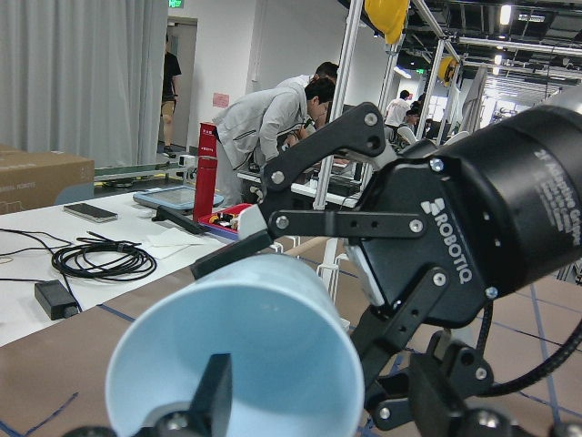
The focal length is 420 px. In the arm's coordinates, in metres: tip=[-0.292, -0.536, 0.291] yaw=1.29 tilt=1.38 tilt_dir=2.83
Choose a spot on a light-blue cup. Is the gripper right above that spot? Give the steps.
Light-blue cup: pixel (264, 309)
Where the gripper would land: (325, 371)
Offset right in the picture ≈ -0.027 m
Offset up in the picture ≈ 0.045 m
Picture right, in the arm's axes = (cos(yaw), sin(yaw)) = (cos(1.29), sin(1.29)) = (0.277, 0.961)
Picture up, in the arm's axes = (-sin(yaw), cos(yaw)) = (-0.961, 0.277)
Move = offset right × picture right + offset up × picture up = -0.027 × (0.277, 0.961) + 0.045 × (-0.961, 0.277) = (-0.051, -0.013) m
Goal = tip + move = (-0.292, -0.536) + (-0.051, -0.013) = (-0.343, -0.549) m
Distance to move = √((-0.051)² + (-0.013)²) = 0.053 m
Lined up (within 0.02 m)? 0.053 ≥ 0.02, so no
